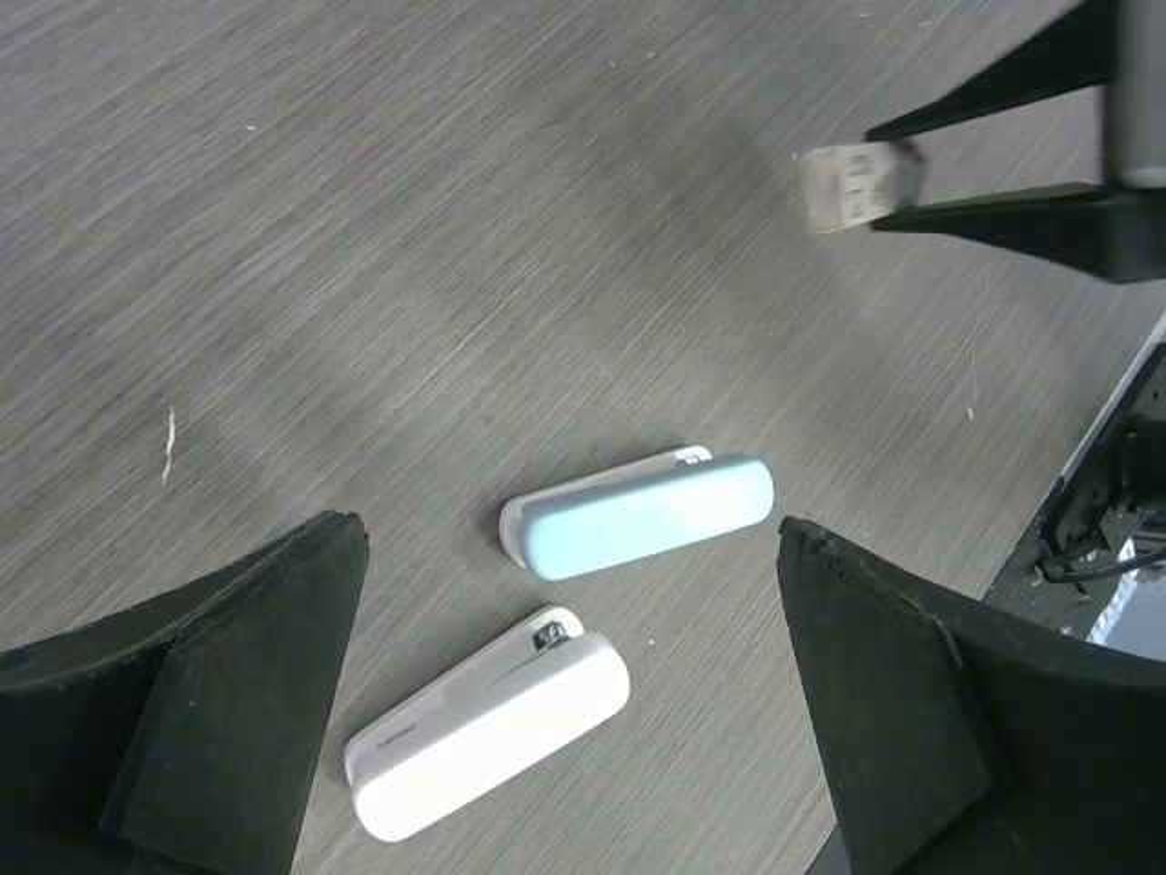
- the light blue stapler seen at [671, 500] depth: 27.4 centimeters
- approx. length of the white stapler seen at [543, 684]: 10.1 centimeters
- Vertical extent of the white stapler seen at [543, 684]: 5.5 centimeters
